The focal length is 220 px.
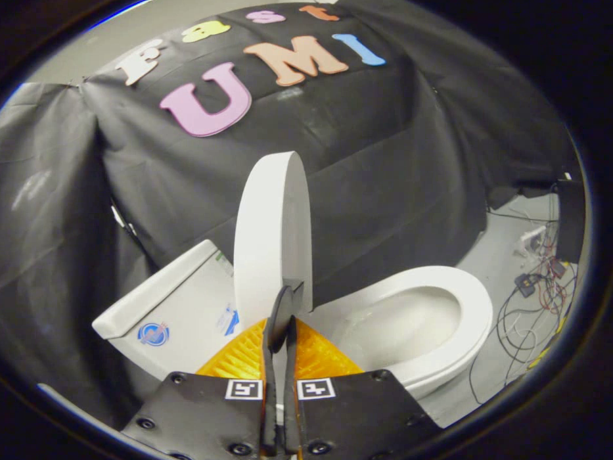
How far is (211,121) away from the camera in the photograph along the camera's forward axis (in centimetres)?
56.9

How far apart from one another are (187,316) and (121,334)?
0.402 ft

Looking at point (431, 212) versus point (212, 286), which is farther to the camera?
point (431, 212)

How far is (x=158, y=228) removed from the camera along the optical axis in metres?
0.58

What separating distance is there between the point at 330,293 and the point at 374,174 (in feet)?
1.67

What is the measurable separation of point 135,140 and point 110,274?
21.11 inches

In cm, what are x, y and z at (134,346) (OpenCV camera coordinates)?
(-20.6, 16.4, 15.9)

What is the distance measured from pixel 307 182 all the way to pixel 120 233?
64.0cm

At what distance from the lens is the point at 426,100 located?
0.68 m

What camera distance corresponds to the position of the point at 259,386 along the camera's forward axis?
0.06m

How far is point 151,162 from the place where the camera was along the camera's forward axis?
55.0 centimetres

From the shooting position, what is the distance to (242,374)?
0.232 ft

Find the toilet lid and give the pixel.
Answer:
(272, 235)

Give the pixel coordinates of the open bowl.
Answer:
(423,321)

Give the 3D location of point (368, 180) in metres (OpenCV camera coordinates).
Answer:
(0.215, -0.195, 0.702)

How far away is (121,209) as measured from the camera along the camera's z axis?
52.1 centimetres

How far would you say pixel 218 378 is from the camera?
0.06 m

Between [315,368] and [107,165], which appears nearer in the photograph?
[315,368]

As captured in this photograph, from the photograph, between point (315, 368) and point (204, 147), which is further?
point (204, 147)
